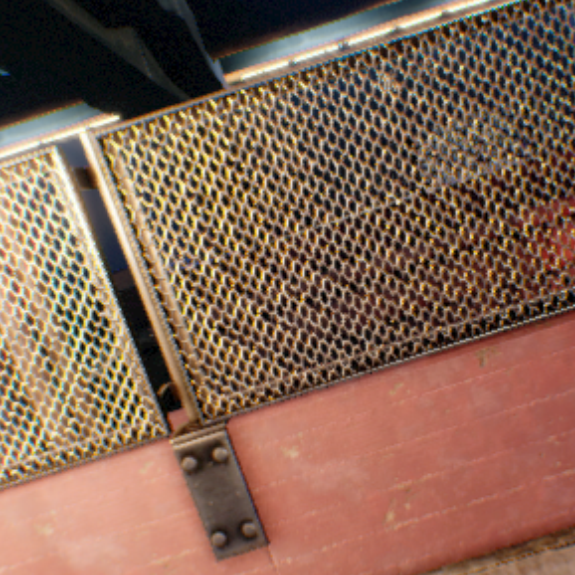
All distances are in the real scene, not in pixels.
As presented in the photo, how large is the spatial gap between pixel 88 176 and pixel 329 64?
1.05 m

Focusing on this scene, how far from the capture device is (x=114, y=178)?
2.45 m

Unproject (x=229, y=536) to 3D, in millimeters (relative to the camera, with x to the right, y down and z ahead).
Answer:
(-242, 1098, 2751)

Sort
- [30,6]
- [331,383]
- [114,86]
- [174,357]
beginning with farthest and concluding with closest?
[114,86] → [30,6] → [174,357] → [331,383]

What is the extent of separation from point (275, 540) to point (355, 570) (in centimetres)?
40

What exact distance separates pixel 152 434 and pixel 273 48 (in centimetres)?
2877

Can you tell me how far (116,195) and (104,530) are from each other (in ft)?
4.90

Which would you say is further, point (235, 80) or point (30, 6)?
point (235, 80)

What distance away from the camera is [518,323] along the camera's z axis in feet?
8.01

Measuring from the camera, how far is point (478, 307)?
1326cm

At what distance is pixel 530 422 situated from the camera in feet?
8.92

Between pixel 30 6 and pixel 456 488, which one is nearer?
pixel 456 488

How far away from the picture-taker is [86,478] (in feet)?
9.26

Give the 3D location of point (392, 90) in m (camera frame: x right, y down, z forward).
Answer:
(7.87, -14.10, 46.74)

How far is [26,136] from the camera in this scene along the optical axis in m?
30.1

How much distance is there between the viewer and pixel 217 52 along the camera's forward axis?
24941 millimetres

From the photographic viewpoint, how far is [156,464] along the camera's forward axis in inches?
110

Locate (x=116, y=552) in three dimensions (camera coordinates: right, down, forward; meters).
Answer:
(-0.76, 1.20, 2.87)

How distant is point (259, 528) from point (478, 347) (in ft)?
4.07

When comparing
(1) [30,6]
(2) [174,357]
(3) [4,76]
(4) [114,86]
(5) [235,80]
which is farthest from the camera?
(5) [235,80]

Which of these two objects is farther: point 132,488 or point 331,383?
point 132,488

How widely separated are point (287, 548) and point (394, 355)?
3.50ft

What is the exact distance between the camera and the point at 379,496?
9.16 feet
